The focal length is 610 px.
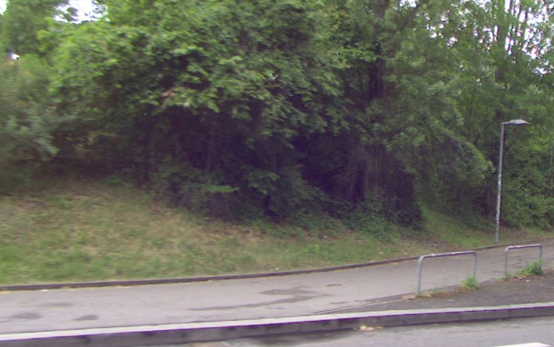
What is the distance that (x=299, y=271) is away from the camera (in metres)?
11.6

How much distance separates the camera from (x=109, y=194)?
12488 mm

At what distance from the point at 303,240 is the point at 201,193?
2.60 meters

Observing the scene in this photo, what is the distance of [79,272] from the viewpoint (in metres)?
9.93

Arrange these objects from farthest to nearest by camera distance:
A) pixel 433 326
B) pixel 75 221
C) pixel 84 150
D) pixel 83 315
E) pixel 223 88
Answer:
pixel 84 150
pixel 223 88
pixel 75 221
pixel 433 326
pixel 83 315

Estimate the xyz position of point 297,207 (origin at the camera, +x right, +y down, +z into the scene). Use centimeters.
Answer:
(53, 84, 1548)

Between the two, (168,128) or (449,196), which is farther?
(449,196)

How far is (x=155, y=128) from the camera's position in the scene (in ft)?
44.4

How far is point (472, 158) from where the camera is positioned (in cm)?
1849

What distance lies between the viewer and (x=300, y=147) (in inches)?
660

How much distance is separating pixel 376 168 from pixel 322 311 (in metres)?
11.1

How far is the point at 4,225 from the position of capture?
10633 millimetres

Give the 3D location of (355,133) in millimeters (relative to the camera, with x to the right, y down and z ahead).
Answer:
(2625, -1253, 20226)

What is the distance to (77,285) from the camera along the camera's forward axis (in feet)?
29.9

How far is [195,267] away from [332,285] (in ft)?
8.50

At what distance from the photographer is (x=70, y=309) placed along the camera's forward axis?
7454 mm

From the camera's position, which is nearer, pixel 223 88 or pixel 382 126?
pixel 223 88

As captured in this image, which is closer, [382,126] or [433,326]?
[433,326]

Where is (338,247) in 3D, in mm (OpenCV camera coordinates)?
(1445, 1676, 14191)

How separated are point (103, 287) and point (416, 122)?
982 centimetres

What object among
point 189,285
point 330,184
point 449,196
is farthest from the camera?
point 449,196

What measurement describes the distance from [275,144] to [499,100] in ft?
38.4

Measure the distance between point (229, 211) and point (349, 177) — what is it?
4.94 metres
